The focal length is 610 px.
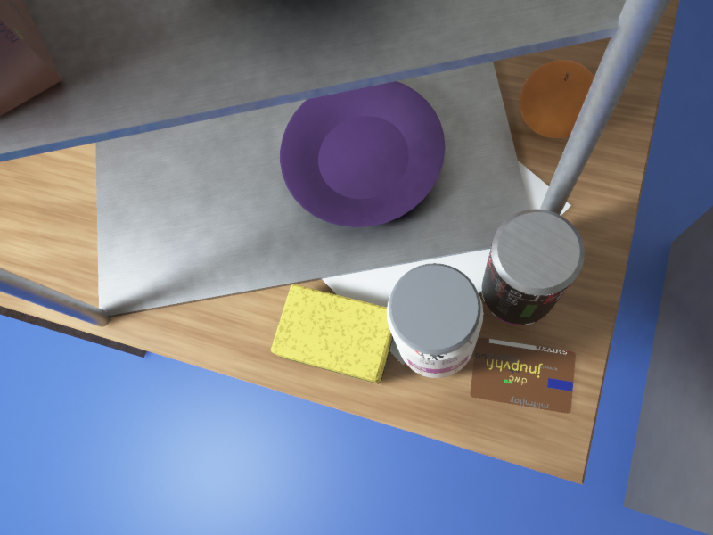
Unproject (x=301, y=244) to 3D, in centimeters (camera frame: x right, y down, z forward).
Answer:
(-5.3, -2.2, 59.5)

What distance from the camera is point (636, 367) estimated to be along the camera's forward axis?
122.6 cm

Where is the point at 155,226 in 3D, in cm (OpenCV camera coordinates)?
(-20.4, -4.1, 62.1)

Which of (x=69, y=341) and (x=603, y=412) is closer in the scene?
(x=603, y=412)

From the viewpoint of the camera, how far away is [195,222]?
617 millimetres

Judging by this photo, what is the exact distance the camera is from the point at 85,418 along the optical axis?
53.00 inches

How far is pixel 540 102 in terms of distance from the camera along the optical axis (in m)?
0.55

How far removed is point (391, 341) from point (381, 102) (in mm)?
240

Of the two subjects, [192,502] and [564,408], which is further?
[192,502]

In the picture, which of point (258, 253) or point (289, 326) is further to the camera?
point (258, 253)

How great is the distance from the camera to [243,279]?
593 millimetres

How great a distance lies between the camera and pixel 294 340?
1.778ft

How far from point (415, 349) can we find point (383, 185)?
221mm

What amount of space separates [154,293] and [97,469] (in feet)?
2.93

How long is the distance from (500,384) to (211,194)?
33.7 centimetres

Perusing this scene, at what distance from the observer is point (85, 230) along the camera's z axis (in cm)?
63.9

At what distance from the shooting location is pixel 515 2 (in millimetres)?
289

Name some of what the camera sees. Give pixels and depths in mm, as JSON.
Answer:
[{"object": "jar", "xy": [435, 319], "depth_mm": 419}, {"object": "card", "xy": [523, 374], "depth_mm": 540}, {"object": "sponge", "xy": [334, 333], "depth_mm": 539}, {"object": "can", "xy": [530, 266], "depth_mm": 441}]
